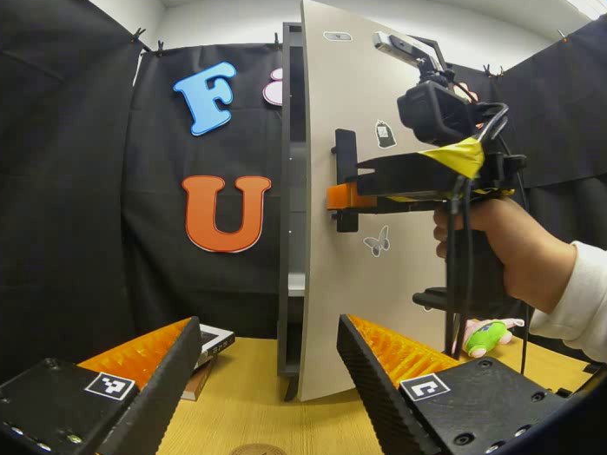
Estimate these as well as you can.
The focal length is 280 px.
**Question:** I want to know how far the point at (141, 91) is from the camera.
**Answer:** 827 millimeters

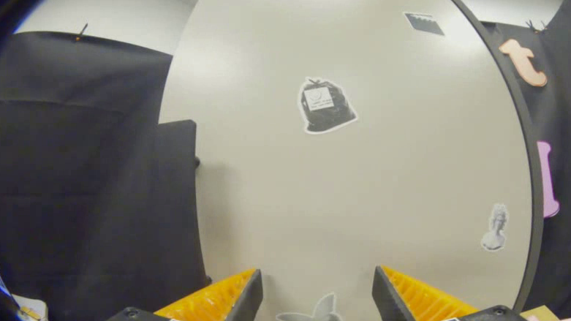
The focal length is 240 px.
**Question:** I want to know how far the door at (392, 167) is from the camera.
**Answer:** 154 millimeters

